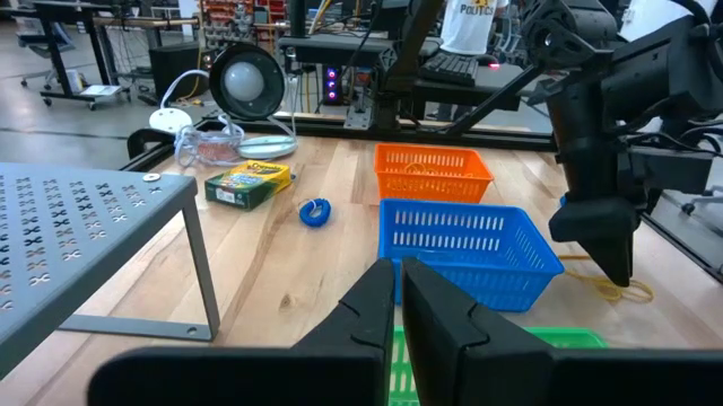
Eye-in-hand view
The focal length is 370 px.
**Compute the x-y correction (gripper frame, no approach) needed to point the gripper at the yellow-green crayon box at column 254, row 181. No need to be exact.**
Go 0.16 m left and 0.08 m down.

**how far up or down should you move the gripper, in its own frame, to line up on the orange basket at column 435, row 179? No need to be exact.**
It's 0.07 m down in the gripper's frame.

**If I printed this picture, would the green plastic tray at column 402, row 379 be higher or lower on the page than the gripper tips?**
In the picture, the green plastic tray at column 402, row 379 appears lower than the gripper tips.

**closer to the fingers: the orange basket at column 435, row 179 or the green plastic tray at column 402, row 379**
Closer one's the green plastic tray.

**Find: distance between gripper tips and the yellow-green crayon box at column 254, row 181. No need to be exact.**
Around 0.41 m, I'd say.

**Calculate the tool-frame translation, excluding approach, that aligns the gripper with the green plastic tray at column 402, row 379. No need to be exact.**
Move 0.02 m right and 0.14 m down.

